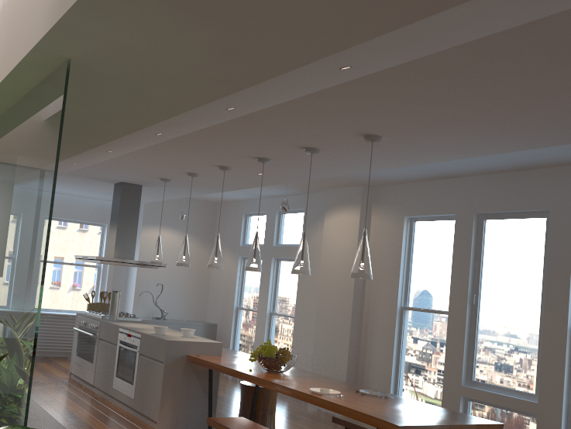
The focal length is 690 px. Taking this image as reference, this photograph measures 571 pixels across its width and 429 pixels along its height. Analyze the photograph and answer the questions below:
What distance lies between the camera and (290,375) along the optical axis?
5.68 m

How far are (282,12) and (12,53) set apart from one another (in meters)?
1.52

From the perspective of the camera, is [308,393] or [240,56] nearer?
[240,56]

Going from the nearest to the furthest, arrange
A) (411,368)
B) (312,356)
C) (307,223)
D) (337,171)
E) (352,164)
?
(352,164), (337,171), (411,368), (312,356), (307,223)

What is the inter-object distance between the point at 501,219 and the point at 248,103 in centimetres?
379

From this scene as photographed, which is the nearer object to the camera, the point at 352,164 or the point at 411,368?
the point at 352,164

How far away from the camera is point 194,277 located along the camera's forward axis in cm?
1124

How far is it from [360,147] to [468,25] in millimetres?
2799

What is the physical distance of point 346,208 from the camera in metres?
8.40

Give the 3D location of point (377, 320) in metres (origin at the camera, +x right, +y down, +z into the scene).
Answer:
(1.04, 1.20, 7.85)

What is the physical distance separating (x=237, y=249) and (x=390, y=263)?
11.6 feet

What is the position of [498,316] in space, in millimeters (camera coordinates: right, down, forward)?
(1998, 956, 6587)

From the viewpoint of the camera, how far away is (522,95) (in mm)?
3627

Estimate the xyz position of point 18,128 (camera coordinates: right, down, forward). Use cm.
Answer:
(-138, -44, 347)

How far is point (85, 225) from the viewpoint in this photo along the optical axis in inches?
431

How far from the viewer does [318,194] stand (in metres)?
9.16

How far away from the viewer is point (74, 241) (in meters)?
10.9

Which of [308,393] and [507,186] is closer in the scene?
[308,393]

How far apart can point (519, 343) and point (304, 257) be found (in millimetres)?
2383

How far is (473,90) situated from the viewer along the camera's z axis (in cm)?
362

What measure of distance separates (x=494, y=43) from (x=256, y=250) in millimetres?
3343

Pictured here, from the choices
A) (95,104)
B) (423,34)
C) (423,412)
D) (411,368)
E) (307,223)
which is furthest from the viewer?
(307,223)

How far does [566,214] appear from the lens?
606cm
